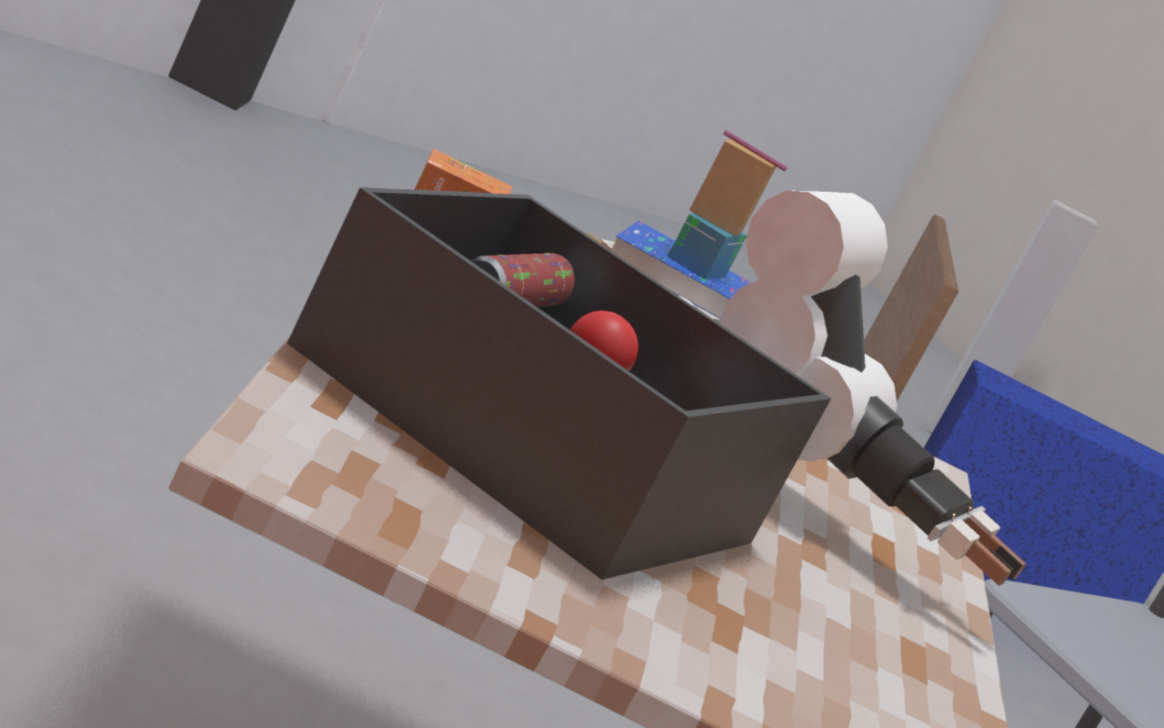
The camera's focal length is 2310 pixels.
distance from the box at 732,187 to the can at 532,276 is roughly 0.40 m
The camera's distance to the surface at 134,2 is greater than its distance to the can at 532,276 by 2.98 m.
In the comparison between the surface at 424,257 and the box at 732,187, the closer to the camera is the surface at 424,257.
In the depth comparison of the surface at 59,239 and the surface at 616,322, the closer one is the surface at 616,322.
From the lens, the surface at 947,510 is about 2.32 m away.
